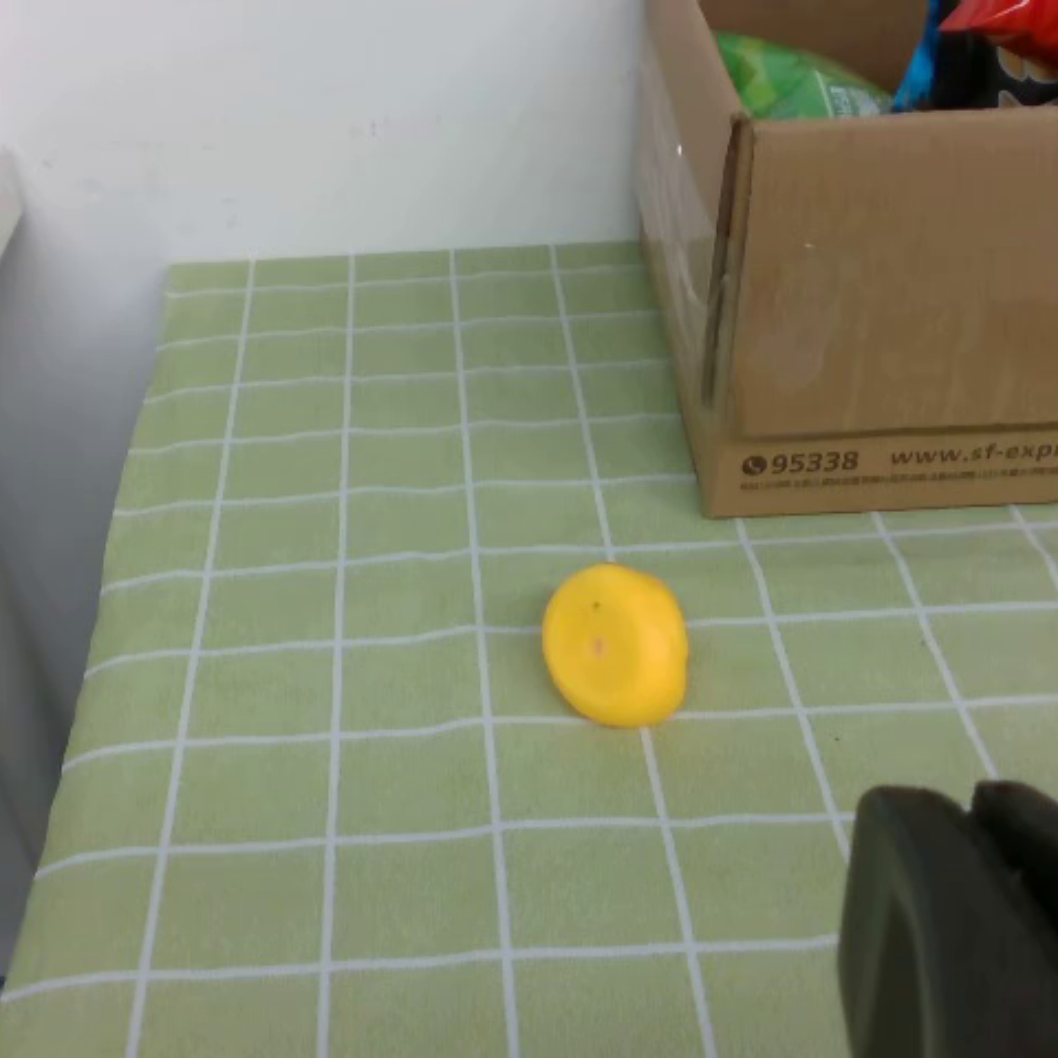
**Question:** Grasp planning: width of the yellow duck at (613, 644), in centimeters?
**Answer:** around 4.1 centimeters

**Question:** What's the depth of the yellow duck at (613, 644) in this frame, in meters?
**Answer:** around 0.368 meters

